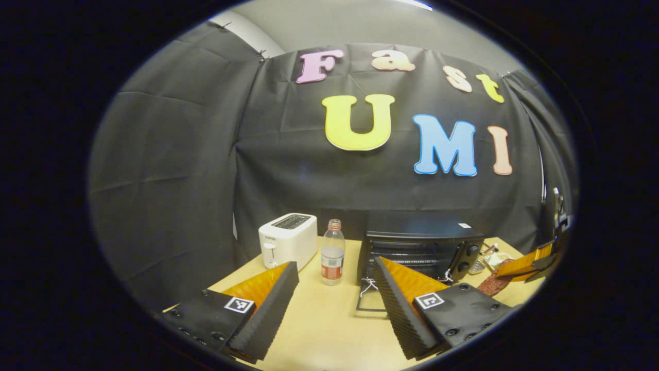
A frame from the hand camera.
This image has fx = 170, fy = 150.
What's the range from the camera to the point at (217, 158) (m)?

I'd estimate 0.676 m.

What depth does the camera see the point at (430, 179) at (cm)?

It's roughly 65.7 cm from the lens.

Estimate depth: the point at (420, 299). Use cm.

Estimated at 6.1 cm.

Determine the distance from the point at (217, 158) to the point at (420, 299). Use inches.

I'd say 35.7 in.

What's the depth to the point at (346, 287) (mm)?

Looks like 411 mm.

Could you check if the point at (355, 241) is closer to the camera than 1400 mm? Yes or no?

Yes.

